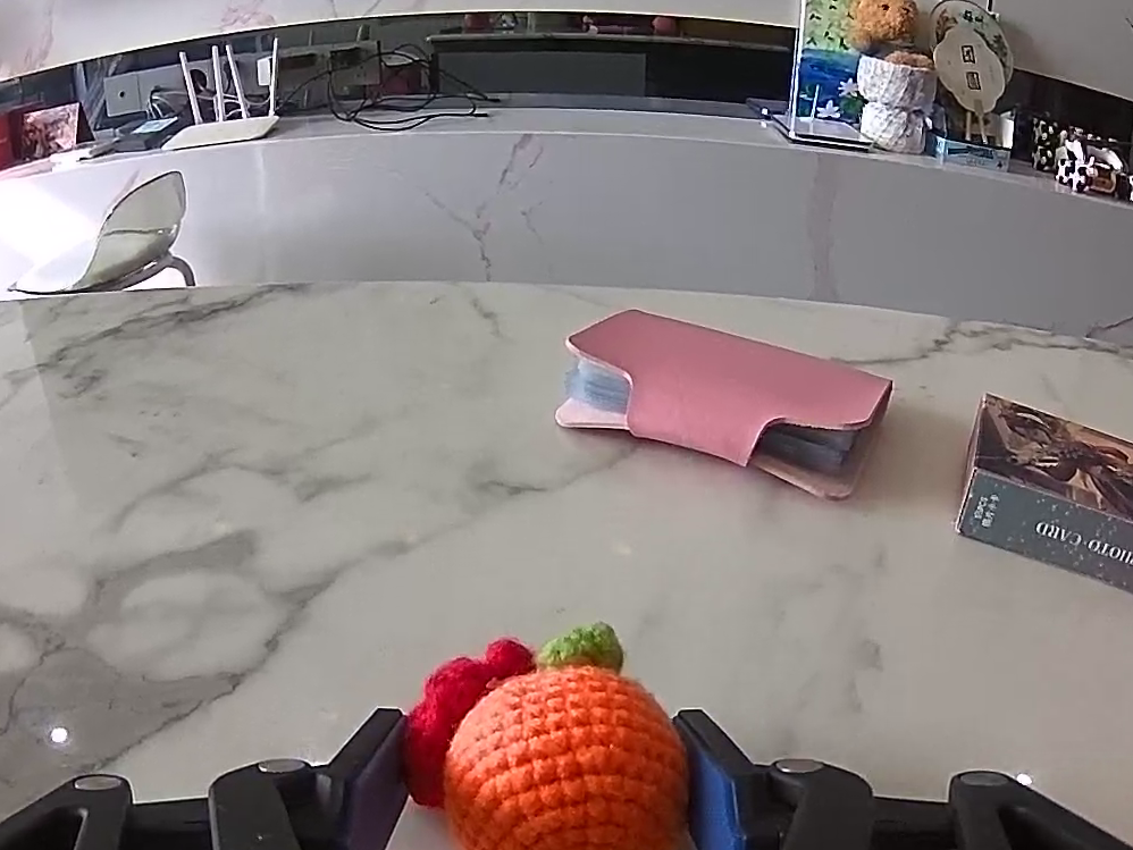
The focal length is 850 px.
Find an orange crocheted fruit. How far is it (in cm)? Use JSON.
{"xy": [563, 779], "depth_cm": 11.5}
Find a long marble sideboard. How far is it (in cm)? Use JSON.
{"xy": [531, 195], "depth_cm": 126.1}
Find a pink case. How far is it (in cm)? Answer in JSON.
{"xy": [708, 389], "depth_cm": 25.2}
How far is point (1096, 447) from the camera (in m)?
0.23
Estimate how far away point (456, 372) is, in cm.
30.5
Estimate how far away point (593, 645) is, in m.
0.14
